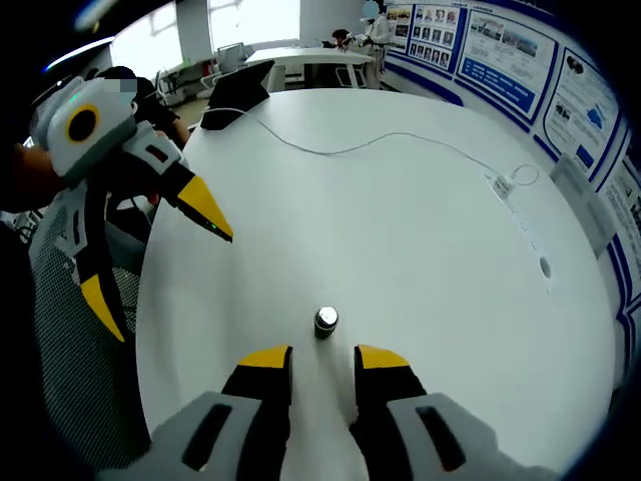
I'd like to know the distance between the pin at (327, 320) and pixel (227, 247).
Answer: approximately 14.7 cm
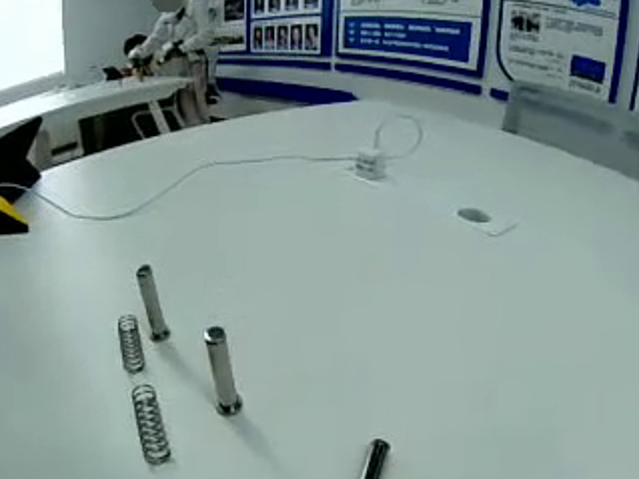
I'd like to know the distance between pixel (371, 439) and pixel (341, 229).
Answer: approximately 26.3 cm
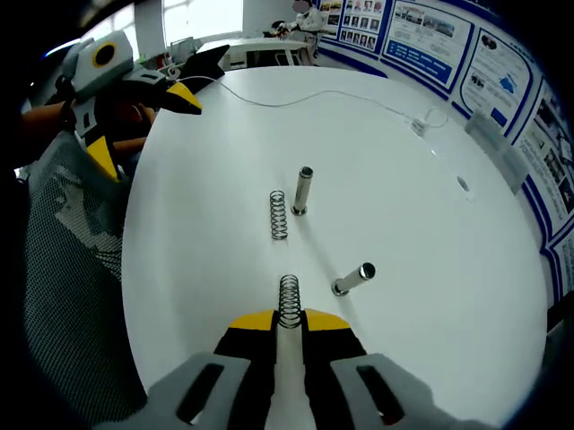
I'd like to know the distance between pixel (168, 194) and pixel (410, 205).
Answer: approximately 31.9 cm
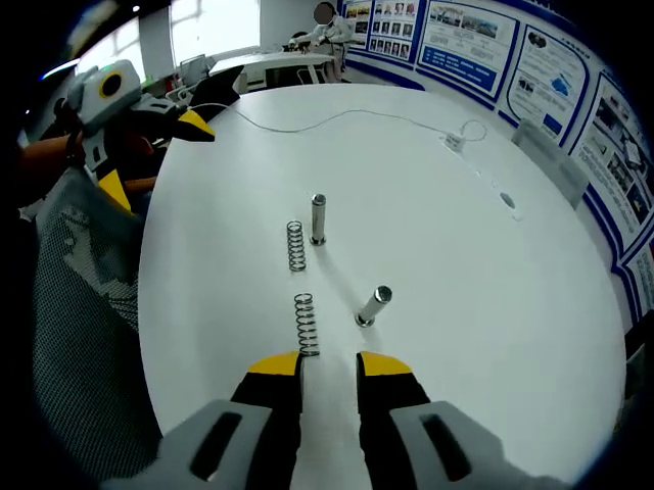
I'd like to know the distance between pixel (164, 215) and the spring at (304, 325).
Answer: approximately 24.1 cm
